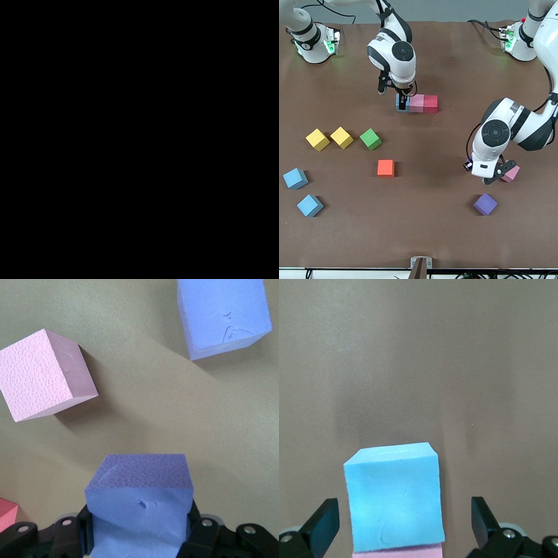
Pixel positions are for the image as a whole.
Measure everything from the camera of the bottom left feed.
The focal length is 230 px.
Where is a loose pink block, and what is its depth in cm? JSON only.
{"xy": [40, 373], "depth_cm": 19.0}
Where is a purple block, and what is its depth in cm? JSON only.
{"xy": [139, 494], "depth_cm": 12.5}
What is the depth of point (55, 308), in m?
0.244
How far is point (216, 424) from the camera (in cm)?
24.3
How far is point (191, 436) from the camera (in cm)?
24.8
